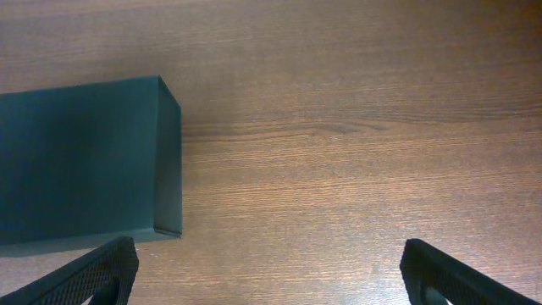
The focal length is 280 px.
[request] What is the projected distance from the fingertips to the box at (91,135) along the approach direction?
A: 34.4 cm
B: 20.8 cm
[reply] B
[request] Does the end effector have to travel left to line up with the box?
A: Yes
B: No
[reply] A
